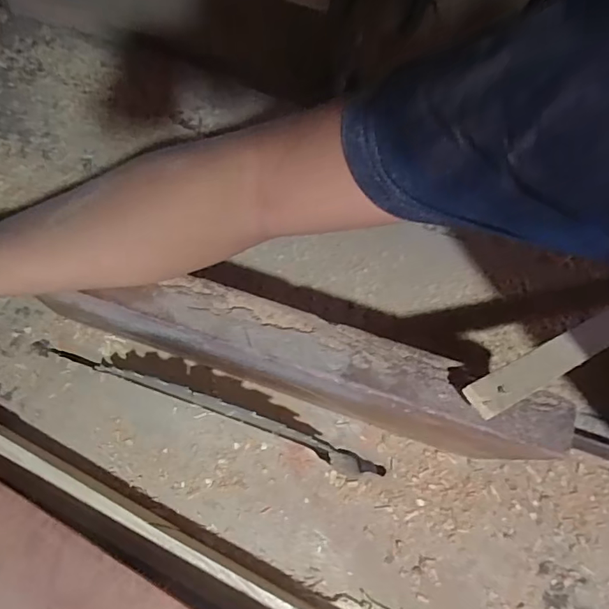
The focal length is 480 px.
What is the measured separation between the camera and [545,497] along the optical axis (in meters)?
0.49

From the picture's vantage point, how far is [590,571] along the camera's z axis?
0.48 metres

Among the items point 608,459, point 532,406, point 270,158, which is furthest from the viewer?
point 608,459

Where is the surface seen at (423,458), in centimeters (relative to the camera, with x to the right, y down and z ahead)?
(11.6, 15.6, 49.1)

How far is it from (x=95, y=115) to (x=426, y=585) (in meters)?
0.64

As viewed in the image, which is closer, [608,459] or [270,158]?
[270,158]

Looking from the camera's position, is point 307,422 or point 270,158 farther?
point 307,422

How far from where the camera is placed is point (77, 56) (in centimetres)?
60.9

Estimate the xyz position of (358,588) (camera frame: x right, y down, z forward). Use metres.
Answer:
(0.049, 0.267, 0.440)

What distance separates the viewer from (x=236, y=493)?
0.45m

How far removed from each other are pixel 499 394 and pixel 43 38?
2.242ft

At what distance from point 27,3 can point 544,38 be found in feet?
2.82

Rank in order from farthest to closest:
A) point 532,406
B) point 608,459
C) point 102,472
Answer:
point 608,459
point 102,472
point 532,406

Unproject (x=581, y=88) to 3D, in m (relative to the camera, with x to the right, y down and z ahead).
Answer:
(0.105, -0.082, 0.214)

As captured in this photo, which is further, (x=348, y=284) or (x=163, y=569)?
(x=348, y=284)

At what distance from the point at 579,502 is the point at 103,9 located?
3.118ft

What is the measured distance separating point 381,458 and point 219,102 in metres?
0.46

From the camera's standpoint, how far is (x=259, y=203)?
32.0 centimetres

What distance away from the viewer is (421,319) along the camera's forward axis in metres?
0.54

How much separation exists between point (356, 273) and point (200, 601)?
0.36m

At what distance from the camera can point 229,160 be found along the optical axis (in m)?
0.31

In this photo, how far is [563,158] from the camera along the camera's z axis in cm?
23.1

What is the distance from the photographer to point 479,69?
0.24 meters
